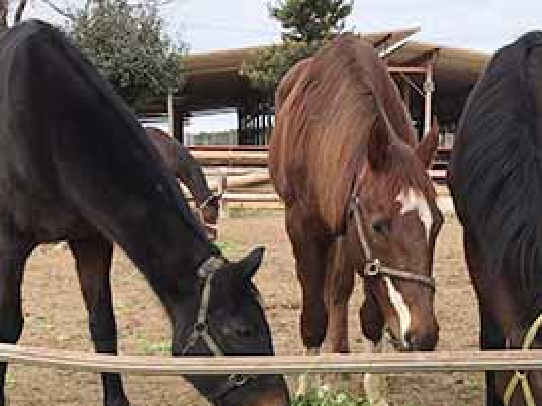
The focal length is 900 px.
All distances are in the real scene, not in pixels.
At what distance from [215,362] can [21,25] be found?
248 centimetres

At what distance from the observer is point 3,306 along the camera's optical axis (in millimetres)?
4151

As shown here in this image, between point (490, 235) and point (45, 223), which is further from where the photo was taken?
point (45, 223)

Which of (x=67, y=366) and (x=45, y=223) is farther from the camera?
(x=45, y=223)

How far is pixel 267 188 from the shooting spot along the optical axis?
21.7 metres

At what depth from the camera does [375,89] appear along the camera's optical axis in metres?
4.64

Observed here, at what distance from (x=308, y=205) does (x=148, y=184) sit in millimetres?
1148

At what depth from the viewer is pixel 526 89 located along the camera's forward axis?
3.86 meters

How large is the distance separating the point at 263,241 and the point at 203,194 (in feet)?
11.2

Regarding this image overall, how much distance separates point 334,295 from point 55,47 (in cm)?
188

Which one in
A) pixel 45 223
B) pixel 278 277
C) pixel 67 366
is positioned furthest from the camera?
pixel 278 277

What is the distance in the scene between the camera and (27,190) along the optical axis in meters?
4.05

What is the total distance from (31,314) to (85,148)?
4529 millimetres

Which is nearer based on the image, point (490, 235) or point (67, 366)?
point (67, 366)

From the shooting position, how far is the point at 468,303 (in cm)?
821

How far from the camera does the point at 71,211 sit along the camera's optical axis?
4.06 m

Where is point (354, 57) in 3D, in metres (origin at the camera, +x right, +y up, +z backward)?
(0.45, 0.77, -4.89)

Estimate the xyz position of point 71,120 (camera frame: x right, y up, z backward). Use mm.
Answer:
(-847, 346, -3934)

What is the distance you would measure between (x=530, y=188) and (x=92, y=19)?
19.6 meters

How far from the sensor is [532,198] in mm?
3329

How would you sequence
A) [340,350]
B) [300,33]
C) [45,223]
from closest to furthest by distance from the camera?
[45,223], [340,350], [300,33]

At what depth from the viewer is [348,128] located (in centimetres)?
432

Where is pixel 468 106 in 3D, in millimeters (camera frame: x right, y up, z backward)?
(880, 429, -4045)
